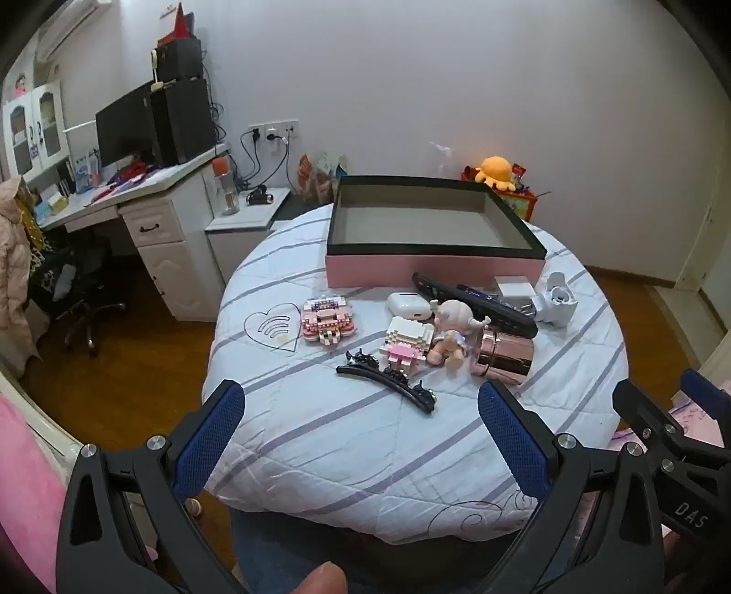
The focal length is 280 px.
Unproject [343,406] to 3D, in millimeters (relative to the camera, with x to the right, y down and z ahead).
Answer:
(-13, 89, 224)

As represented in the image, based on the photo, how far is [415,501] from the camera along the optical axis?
0.542ft

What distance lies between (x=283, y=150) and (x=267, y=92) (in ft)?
1.01

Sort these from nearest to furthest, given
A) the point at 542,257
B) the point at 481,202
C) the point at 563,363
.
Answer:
the point at 563,363
the point at 542,257
the point at 481,202

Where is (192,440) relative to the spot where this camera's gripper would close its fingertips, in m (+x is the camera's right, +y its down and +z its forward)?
(-0.051, 0.008, -0.063)

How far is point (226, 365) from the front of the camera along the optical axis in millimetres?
255

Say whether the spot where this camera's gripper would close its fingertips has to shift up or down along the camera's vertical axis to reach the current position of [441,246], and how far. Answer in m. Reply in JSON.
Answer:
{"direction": "up", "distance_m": 0.095}

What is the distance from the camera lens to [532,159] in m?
1.08

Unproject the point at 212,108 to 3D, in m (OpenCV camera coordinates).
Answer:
(-0.719, -0.940, 1.003)

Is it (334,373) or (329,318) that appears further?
(329,318)

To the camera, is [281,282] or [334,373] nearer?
[334,373]

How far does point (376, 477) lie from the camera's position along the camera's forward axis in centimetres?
18.0

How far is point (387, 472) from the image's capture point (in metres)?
0.18

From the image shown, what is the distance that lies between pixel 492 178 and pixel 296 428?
1211 mm

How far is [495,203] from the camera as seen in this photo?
434mm

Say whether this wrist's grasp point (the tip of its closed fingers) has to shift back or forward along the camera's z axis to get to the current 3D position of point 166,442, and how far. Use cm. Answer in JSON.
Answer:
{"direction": "back", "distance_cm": 6.8}

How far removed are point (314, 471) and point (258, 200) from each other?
3.939 feet

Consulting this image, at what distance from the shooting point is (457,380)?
0.24 m

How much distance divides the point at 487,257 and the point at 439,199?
0.22m

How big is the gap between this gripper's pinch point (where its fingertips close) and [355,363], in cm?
12.0

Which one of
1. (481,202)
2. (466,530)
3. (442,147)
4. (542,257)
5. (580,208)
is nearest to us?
(466,530)

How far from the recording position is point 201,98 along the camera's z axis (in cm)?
85.4

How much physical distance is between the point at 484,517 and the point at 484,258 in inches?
10.72

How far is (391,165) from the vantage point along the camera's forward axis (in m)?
1.20

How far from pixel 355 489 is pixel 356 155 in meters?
1.29

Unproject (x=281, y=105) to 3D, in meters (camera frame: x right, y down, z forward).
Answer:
(-0.352, -0.888, 1.025)

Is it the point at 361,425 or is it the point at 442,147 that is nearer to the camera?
the point at 361,425
